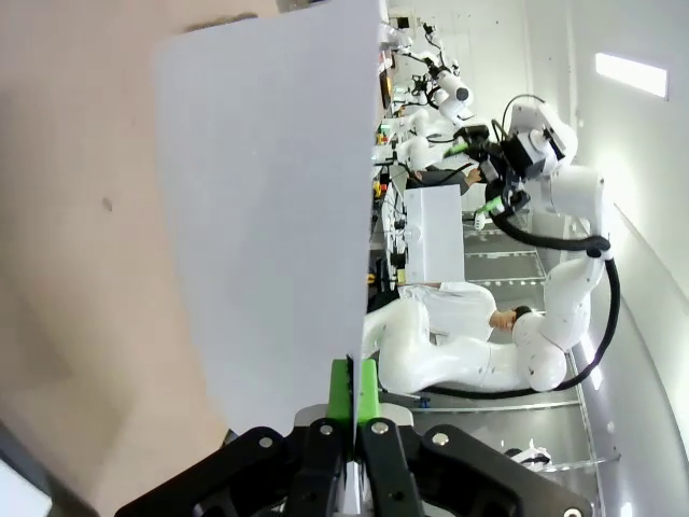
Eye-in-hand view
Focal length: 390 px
which one closer to camera, the surface at x=381, y=313 or the surface at x=441, y=179? Answer in a sentence.
Answer:
Of the surface at x=381, y=313 and the surface at x=441, y=179, the camera is closer to the surface at x=381, y=313.
Find the depth of the surface at x=530, y=291. (Unit: centimeters) A rough figure will do. Answer in a sentence.
Answer:
In camera coordinates, the surface at x=530, y=291 has a depth of 461 centimetres.
Give me the depth of the surface at x=446, y=32. (Unit: centimeters) A rough figure will do. Answer in a sentence.
Answer:
The distance from the camera to the surface at x=446, y=32 is 404 centimetres.
In this picture, how far from the camera is the surface at x=395, y=249 in centimeters? A rough figure will do. Answer in a sentence.
Answer:
The estimated depth of the surface at x=395, y=249 from the camera is 248 centimetres.
Along the viewing direction, how far away is the surface at x=388, y=388 in centimeters? A rough figure will do. Answer in a sentence.
Answer:
The estimated depth of the surface at x=388, y=388 from the camera is 82 centimetres.
